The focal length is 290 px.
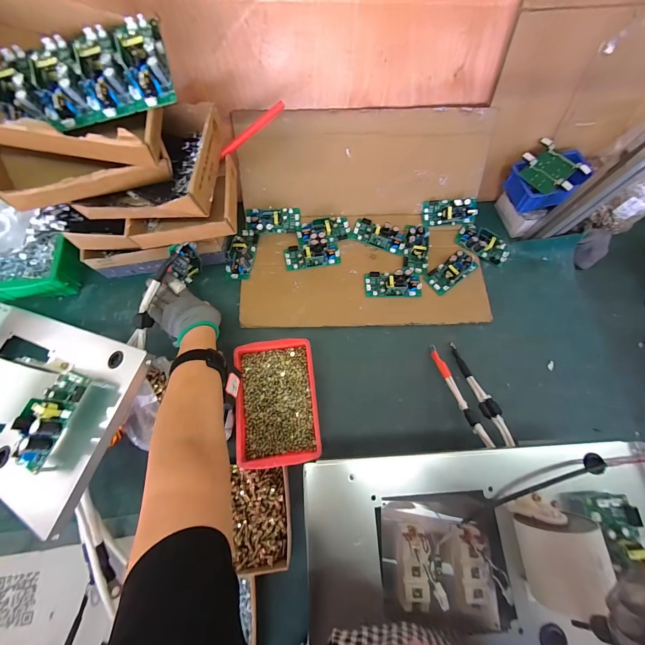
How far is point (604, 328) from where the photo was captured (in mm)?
589

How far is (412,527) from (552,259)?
62.1 centimetres

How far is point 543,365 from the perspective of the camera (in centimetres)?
56.8

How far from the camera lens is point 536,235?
617 millimetres

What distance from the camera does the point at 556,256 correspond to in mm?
637

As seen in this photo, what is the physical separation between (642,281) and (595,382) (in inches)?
11.19

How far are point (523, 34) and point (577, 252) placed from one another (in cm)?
41.8

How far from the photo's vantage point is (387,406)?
55.8 cm

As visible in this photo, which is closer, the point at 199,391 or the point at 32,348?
the point at 199,391

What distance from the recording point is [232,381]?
1.414 ft

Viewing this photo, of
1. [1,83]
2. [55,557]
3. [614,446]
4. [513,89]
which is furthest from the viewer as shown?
[513,89]

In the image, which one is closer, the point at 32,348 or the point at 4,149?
the point at 4,149

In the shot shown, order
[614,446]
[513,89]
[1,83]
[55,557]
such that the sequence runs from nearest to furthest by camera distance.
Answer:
1. [1,83]
2. [614,446]
3. [55,557]
4. [513,89]

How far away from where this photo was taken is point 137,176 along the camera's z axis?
1.411 feet

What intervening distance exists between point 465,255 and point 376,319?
238 millimetres

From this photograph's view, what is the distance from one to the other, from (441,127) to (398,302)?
14.00 inches

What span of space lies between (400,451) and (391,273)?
34.8cm

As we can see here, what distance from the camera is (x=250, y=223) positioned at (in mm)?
635

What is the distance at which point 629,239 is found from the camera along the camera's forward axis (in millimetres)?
645

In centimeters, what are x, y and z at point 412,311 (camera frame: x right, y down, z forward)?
(18.6, -2.2, 58.6)

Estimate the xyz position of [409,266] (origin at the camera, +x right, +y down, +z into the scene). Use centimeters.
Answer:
(18.8, -12.1, 61.8)

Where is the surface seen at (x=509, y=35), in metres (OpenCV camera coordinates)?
(0.314, -0.482, 0.480)

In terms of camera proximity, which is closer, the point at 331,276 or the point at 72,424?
the point at 72,424
